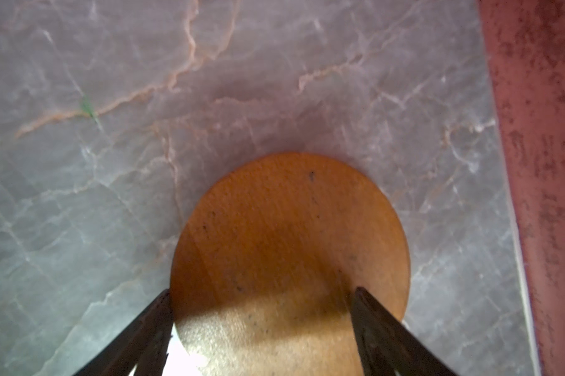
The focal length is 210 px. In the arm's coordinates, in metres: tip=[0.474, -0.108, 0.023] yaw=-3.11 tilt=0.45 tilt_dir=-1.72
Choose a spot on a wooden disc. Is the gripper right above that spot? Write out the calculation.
Wooden disc: at (288, 228)
Going straight down, the gripper lands at: (257, 303)
Offset right in the picture ~ 0.012 m
Offset up in the picture ~ 0.033 m
Picture right, in the arm's axes = (cos(yaw), sin(yaw)) = (cos(-3.11), sin(-3.11)) = (-1.000, -0.032)
Picture up, in the arm's axes = (-sin(yaw), cos(yaw)) = (0.032, -1.000)
Move = offset right * picture right + offset up * picture up = 0.012 * (-1.000, -0.032) + 0.033 * (0.032, -1.000) = (-0.011, -0.033) m
New position = tip + move = (0.474, -0.108) + (-0.011, -0.033) = (0.463, -0.141) m
Length of the move = sqrt((-0.011)**2 + (-0.033)**2) = 0.035 m
Lined up (within 0.02 m)? 0.035 >= 0.02, so no
